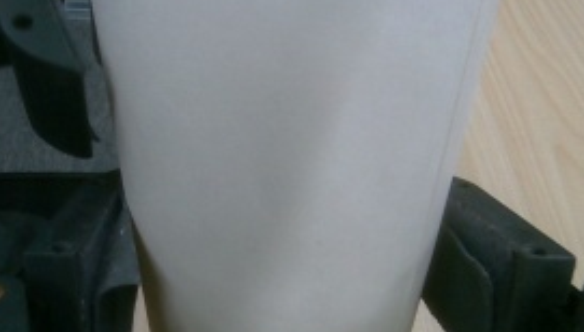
need distance the spot at pixel (x=410, y=143) to the cup at pixel (x=281, y=158)
Answer:
About 1.8 cm.
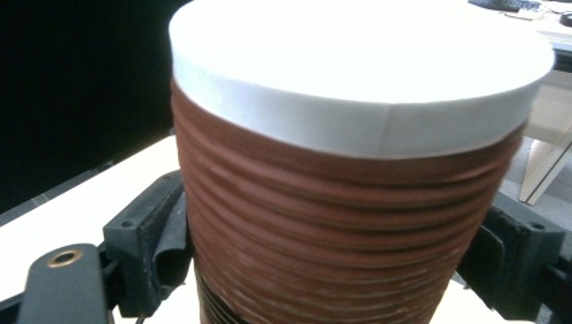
need distance the spot at pixel (x=66, y=211) to the spot at pixel (x=506, y=178)
Answer:
About 186.6 cm.
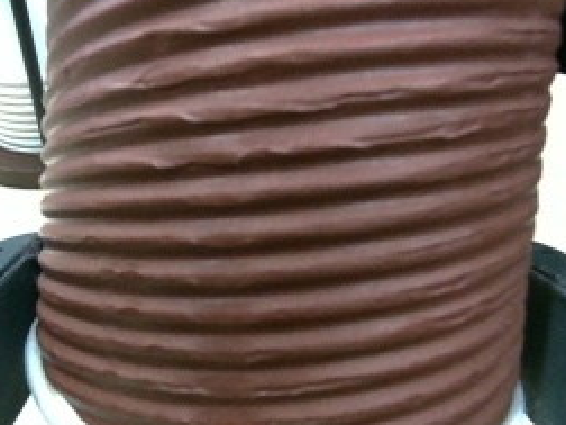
need distance the spot at pixel (x=416, y=372) to the ribbed wall at pixel (x=295, y=228)
Answer:
About 2.3 cm.
